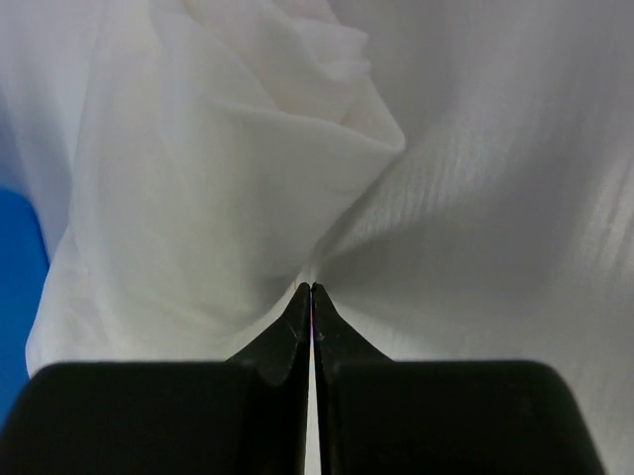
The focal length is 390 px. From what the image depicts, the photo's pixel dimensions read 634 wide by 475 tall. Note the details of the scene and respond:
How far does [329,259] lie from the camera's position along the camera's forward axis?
0.146 meters

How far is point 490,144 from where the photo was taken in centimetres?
10.5

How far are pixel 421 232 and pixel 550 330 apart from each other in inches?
1.83

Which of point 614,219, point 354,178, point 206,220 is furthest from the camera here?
point 206,220

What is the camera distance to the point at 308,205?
0.139 m

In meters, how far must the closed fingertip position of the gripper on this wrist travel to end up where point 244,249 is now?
0.031

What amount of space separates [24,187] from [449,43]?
0.297 meters

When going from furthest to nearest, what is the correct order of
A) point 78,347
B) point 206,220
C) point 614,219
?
point 78,347 > point 206,220 > point 614,219

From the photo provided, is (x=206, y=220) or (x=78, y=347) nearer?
(x=206, y=220)

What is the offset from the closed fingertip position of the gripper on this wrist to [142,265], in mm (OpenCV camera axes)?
(-72, -9, 15)

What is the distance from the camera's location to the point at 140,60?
6.34 inches

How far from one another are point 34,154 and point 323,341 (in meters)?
0.257

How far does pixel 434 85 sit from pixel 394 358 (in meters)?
0.095

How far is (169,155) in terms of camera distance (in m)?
0.155

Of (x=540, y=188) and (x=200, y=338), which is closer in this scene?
(x=540, y=188)

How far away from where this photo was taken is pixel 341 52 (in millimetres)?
117

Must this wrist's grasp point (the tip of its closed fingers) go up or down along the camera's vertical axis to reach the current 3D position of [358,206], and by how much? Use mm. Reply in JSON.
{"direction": "up", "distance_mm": 32}

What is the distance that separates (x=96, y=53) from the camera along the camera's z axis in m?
0.177

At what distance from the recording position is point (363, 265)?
139 mm

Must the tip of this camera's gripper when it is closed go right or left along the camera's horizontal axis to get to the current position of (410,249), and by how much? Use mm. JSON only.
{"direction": "right", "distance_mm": 33}

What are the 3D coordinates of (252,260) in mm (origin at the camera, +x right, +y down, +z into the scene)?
(-25, 9, 153)

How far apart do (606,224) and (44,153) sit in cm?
29.0

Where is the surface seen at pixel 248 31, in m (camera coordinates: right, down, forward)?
(-0.022, -0.069, 0.127)

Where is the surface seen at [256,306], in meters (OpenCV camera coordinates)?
(-0.024, 0.028, 0.160)

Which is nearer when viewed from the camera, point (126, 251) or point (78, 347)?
point (126, 251)

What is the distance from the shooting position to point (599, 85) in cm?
8.9

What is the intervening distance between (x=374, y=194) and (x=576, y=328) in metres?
0.070
